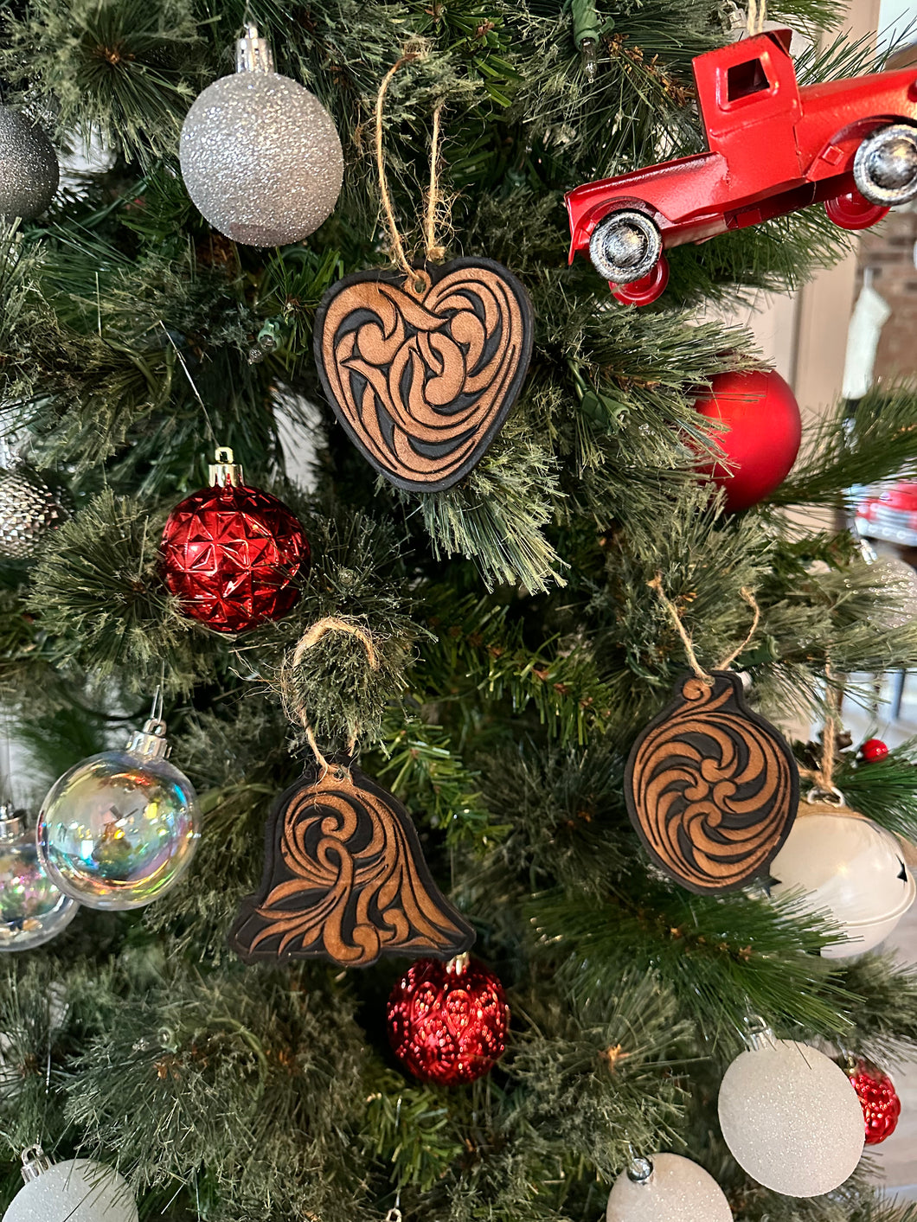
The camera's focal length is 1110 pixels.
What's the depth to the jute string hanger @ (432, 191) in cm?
40.5 cm
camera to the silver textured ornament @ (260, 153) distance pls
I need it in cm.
37.8 cm
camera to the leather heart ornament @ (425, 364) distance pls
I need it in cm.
41.8 cm
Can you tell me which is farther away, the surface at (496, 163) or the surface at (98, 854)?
The surface at (496, 163)
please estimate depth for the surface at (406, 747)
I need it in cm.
50.9 cm
